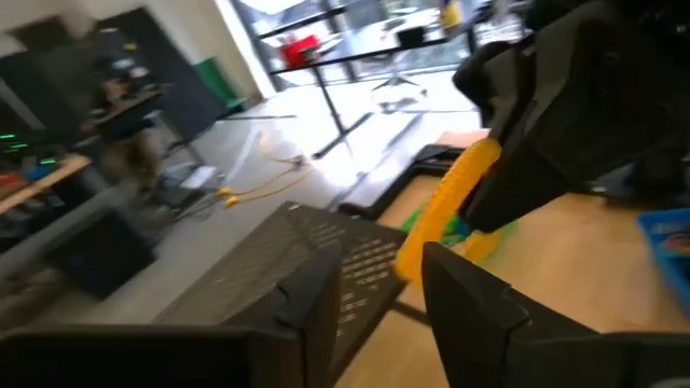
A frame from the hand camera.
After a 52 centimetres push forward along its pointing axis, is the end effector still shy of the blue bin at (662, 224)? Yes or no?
no

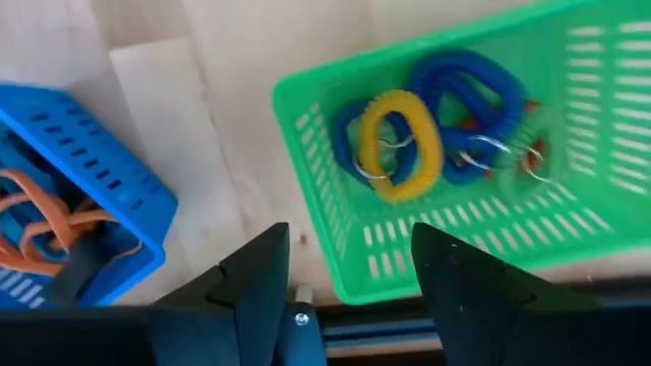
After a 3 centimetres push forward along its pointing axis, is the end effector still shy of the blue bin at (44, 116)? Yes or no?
yes

